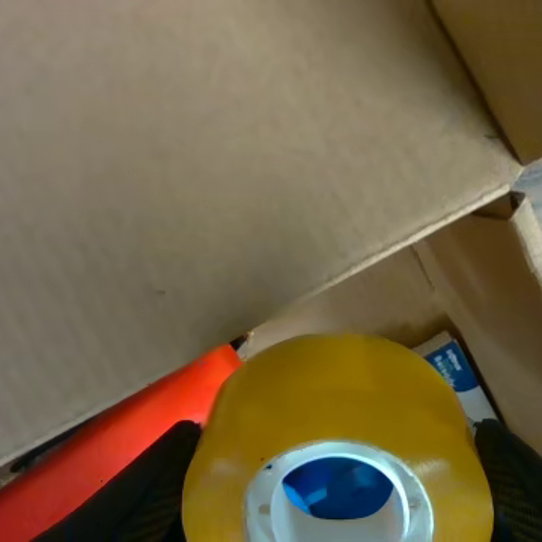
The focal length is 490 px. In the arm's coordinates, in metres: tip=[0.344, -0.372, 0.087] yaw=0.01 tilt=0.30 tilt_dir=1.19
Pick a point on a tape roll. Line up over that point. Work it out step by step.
Tape roll: pixel (334, 392)
Going straight down, the gripper lands at: (339, 445)
Offset right in the picture: about -0.003 m
Offset up in the picture: about 0.019 m
Picture right, in the arm's axes = (cos(yaw), sin(yaw)) = (cos(0.01), sin(0.01)) = (1.000, 0.010)
Picture up, in the arm's axes = (-sin(yaw), cos(yaw)) = (-0.010, 1.000)
Move = offset right * picture right + offset up * picture up = -0.003 * (1.000, 0.010) + 0.019 * (-0.010, 1.000) = (-0.003, 0.019) m
Target = tip + move = (0.344, -0.372) + (-0.003, 0.019) = (0.341, -0.353) m
Distance to move = sqrt((-0.003)^2 + 0.019^2) = 0.019 m
Lined up to begin with (within 0.02 m)? 0.019 < 0.02, so yes
